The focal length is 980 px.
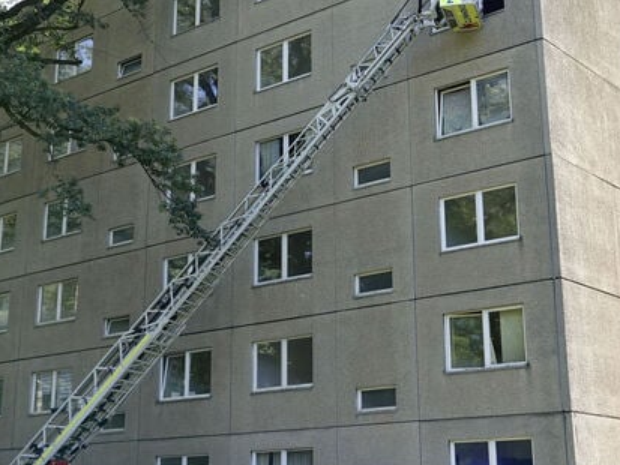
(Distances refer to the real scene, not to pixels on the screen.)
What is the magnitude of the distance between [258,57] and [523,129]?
814 centimetres

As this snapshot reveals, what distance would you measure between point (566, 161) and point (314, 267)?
6.17 m

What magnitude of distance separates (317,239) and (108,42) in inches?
432

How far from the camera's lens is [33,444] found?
67.5ft

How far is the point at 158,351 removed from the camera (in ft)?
70.3

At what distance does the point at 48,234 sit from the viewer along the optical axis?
28.9m

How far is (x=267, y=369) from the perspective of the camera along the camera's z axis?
22.6 metres

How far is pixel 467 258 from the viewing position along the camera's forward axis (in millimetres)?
19468

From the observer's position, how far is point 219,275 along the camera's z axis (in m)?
21.7

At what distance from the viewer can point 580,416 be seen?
17453 millimetres

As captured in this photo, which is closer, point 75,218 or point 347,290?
point 347,290

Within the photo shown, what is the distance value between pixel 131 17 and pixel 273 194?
33.6 feet

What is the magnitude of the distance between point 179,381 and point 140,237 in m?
4.06

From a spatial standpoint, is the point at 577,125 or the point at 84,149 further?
the point at 84,149

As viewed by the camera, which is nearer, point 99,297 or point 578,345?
point 578,345

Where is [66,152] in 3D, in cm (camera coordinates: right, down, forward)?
(-715, -238, 2915)

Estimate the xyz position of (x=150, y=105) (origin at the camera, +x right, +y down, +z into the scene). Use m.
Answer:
(-4.36, -3.50, 27.05)

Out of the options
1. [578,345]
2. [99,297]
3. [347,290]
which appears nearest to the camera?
[578,345]

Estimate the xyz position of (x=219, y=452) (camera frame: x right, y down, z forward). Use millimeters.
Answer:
(-2049, 5033, 22642)

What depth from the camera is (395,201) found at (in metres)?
20.9

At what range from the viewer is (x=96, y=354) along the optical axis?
26.1m

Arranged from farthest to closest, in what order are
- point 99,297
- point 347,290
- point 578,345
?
1. point 99,297
2. point 347,290
3. point 578,345

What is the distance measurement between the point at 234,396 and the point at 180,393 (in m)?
1.98
